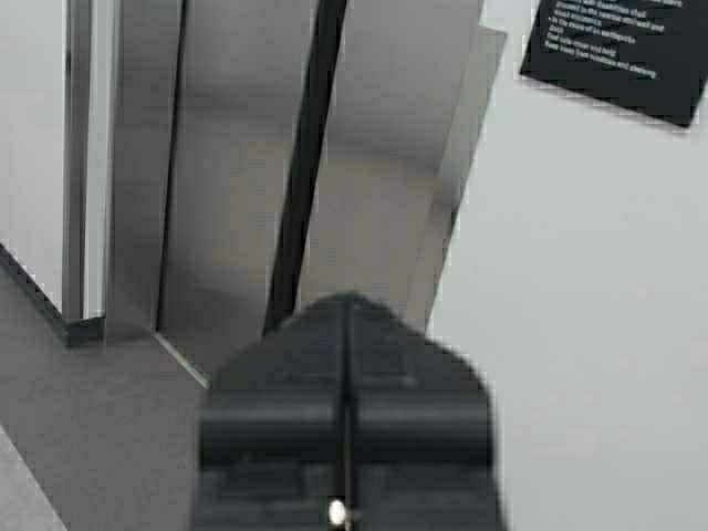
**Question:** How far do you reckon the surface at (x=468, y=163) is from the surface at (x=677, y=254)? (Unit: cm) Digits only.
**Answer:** 28.5

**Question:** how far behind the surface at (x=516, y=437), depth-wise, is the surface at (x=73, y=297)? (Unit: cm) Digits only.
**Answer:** 105.1

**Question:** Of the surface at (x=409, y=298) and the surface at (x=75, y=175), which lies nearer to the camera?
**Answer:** surface at (x=409, y=298)

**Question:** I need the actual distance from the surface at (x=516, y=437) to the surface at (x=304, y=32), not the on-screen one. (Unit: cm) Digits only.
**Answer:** 90.7

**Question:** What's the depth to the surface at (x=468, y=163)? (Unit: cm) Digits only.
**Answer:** 94.3

